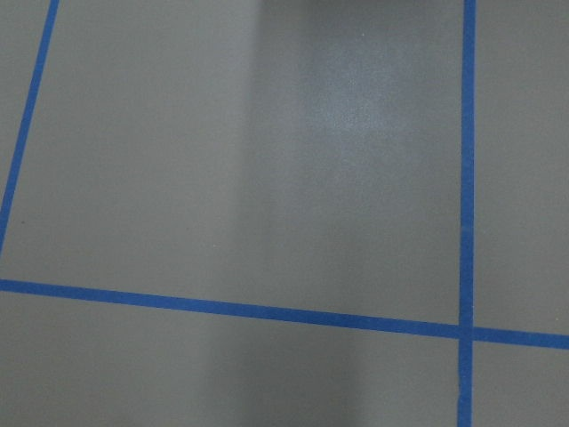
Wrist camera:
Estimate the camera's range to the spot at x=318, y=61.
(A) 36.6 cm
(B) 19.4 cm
A

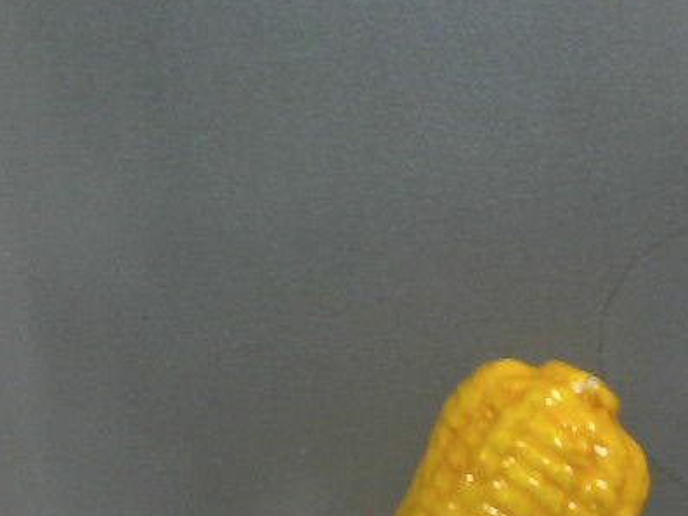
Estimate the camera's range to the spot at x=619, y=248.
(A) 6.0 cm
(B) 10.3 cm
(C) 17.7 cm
C

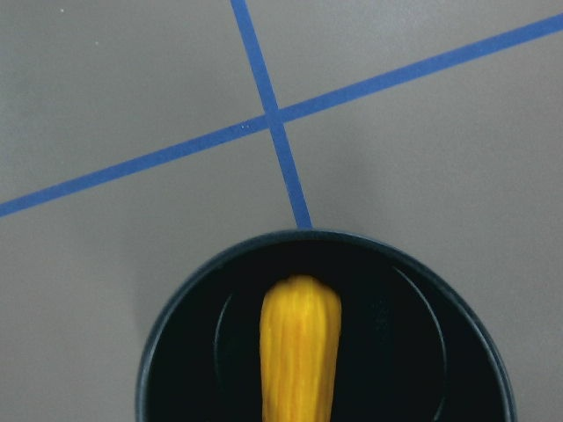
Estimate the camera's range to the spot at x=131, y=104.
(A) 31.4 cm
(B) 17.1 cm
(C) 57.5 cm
A

